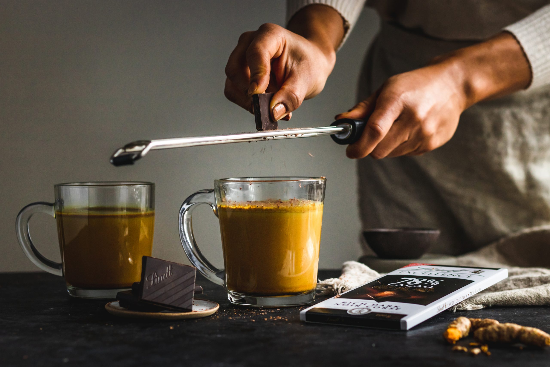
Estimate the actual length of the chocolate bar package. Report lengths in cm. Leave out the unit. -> 16.4
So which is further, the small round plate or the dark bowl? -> dark bowl
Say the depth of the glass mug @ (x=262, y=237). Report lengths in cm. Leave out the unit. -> 62.6
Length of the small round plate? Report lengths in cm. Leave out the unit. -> 8.5
